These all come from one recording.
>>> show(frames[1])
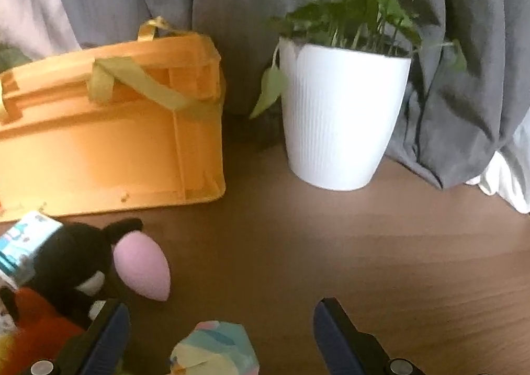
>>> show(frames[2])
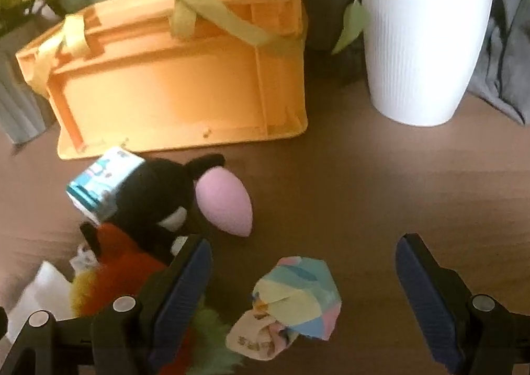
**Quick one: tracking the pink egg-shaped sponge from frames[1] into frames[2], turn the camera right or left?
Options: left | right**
right

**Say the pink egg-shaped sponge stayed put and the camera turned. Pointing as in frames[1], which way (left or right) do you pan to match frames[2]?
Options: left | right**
left

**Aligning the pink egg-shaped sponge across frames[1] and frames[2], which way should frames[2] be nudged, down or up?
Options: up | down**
down

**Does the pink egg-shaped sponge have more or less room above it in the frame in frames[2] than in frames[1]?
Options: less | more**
less

